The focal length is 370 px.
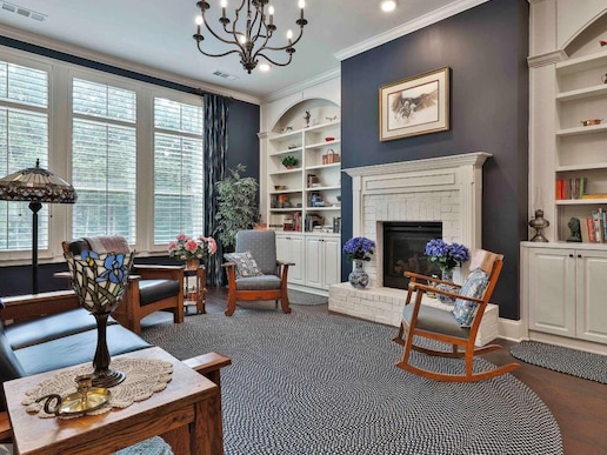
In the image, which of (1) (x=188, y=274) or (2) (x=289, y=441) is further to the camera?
(1) (x=188, y=274)

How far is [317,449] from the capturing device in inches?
71.9

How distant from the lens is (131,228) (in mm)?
5298

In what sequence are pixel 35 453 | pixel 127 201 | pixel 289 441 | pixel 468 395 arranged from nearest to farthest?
pixel 35 453 → pixel 289 441 → pixel 468 395 → pixel 127 201

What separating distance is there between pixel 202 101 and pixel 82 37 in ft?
6.06

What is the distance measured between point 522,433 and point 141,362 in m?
1.89

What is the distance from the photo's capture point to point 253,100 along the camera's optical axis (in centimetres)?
657

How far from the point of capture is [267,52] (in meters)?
4.82

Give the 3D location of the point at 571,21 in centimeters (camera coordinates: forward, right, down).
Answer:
(324, 241, -185)

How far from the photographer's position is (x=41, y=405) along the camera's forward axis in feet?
3.42

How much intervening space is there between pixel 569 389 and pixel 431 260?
4.89ft

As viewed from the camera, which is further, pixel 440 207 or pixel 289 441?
pixel 440 207

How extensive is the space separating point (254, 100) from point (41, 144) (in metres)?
3.31

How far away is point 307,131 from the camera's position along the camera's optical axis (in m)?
5.85

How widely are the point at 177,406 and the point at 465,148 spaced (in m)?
3.54

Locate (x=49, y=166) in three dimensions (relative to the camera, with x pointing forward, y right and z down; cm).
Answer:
(458, -305, -74)

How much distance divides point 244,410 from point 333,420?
52 centimetres

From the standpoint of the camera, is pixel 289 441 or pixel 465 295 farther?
pixel 465 295

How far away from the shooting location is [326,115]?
5.93m

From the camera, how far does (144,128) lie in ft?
17.6

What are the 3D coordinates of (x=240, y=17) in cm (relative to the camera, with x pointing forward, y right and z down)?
(396, -67, -226)

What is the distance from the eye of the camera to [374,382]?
253 cm

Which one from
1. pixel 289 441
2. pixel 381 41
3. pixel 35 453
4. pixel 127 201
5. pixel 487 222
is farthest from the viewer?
pixel 127 201
